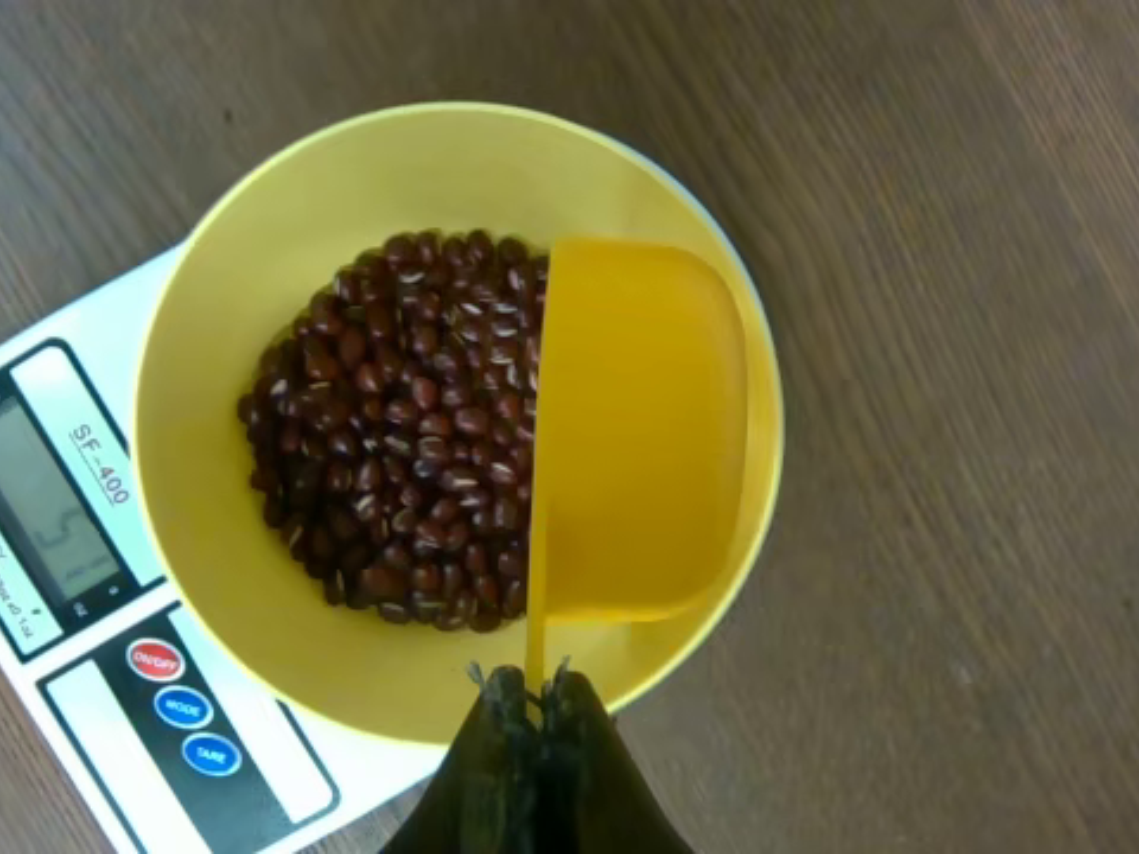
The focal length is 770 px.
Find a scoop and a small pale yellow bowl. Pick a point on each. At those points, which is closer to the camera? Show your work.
Scoop: at (641, 354), depth ~ 10.4 cm
Small pale yellow bowl: at (456, 167), depth ~ 15.7 cm
Depths: 10.4 < 15.7
Closer to the camera: scoop
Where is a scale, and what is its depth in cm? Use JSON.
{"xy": [214, 772], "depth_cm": 20.0}
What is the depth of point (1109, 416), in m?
0.246
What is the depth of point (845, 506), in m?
0.237
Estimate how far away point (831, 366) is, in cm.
23.7
